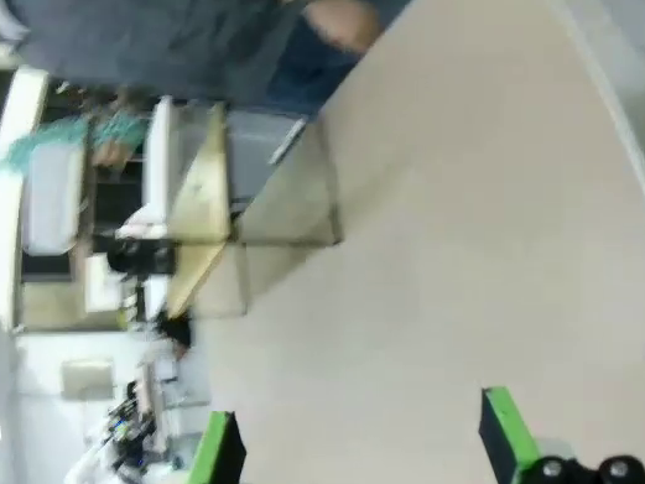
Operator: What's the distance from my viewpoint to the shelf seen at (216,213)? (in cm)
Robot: 52.9 cm.
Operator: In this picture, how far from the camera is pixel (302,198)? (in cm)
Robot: 71.0 cm.
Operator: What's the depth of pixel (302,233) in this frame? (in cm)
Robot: 70.5 cm.
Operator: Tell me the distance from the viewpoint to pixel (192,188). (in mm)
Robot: 629 mm.
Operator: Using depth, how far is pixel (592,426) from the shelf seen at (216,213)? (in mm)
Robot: 450 mm.
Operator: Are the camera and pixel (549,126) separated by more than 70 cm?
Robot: No.
